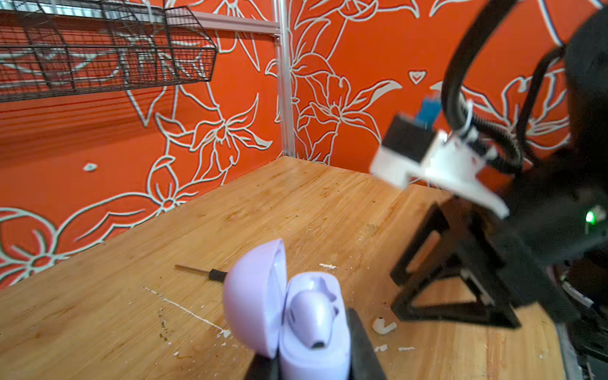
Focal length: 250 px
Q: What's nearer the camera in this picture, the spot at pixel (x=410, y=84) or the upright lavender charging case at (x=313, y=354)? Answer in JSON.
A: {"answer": "upright lavender charging case at (x=313, y=354)"}
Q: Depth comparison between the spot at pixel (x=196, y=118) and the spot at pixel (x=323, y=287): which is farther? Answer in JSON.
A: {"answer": "spot at pixel (x=196, y=118)"}
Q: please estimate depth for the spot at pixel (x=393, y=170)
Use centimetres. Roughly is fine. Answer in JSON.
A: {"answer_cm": 18}
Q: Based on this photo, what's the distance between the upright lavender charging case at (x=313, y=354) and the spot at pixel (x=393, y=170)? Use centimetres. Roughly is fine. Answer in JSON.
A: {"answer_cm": 14}
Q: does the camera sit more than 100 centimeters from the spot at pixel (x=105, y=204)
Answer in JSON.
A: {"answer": false}
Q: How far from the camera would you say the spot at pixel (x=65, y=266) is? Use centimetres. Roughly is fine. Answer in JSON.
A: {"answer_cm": 46}
